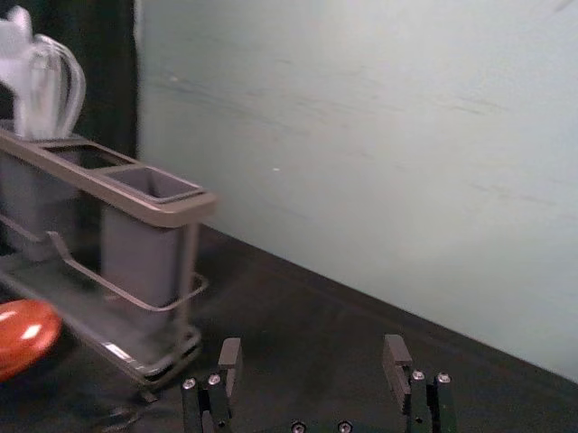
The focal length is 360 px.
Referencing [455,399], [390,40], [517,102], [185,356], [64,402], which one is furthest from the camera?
[390,40]

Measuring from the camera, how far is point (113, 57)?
2.824 feet

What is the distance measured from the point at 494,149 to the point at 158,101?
79.0cm

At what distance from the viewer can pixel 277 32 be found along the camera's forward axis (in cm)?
75.1

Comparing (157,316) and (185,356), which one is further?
(185,356)

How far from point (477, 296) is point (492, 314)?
0.160 feet

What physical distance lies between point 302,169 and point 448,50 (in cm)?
36.5

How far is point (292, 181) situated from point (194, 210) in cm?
59.2

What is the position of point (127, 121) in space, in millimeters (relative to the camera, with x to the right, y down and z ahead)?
(-422, -253, 930)

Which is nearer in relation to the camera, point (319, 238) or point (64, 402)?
point (64, 402)

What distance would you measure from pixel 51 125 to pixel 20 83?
3.9 cm

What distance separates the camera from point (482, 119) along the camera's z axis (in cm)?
64.4

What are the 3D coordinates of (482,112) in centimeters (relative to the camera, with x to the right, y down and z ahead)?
(35.3, -19.1, 64.1)

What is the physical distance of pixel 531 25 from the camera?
57.9 cm

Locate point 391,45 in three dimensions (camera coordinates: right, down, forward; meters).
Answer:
(0.196, -0.327, 0.671)

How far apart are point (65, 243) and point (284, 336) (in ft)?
0.810

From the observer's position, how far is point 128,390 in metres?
0.284

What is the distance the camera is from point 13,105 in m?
0.774

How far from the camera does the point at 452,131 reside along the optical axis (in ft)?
2.197

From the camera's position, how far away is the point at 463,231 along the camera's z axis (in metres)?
0.710

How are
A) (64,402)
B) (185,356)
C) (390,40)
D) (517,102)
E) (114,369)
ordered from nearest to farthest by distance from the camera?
1. (64,402)
2. (114,369)
3. (185,356)
4. (517,102)
5. (390,40)

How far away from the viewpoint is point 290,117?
0.792 meters
